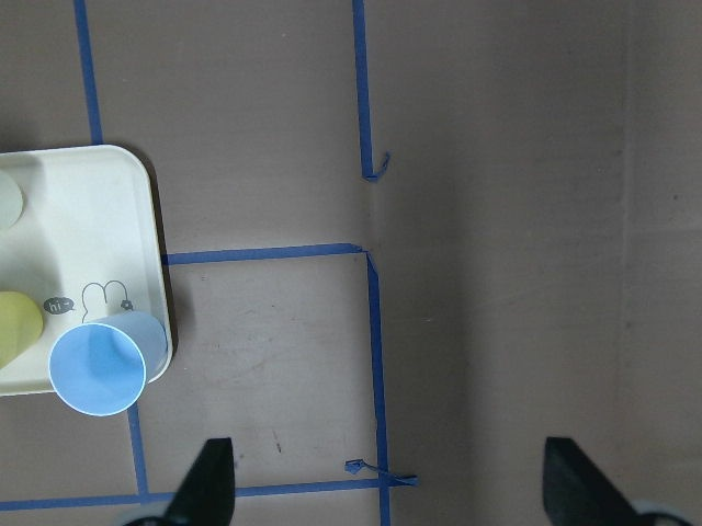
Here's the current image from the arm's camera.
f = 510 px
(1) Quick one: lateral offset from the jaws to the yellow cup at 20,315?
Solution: 30.3 centimeters left
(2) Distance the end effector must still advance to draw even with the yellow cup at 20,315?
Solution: 27.6 centimeters
